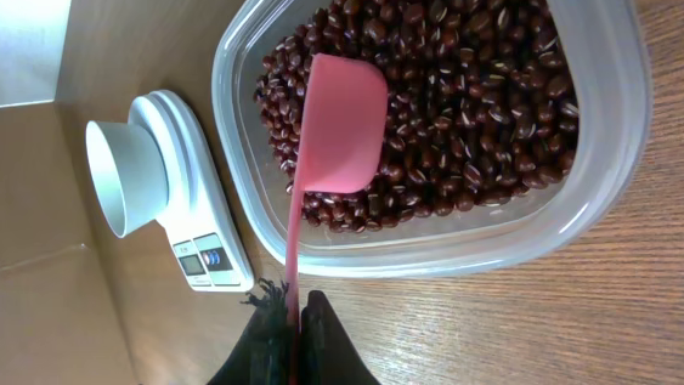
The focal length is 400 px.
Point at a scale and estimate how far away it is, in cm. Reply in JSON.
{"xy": [192, 215], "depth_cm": 39.8}
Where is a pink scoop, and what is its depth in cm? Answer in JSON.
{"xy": [344, 113], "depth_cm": 11.7}
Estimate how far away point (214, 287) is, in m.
0.420
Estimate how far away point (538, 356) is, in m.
0.175
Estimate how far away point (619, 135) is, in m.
0.079
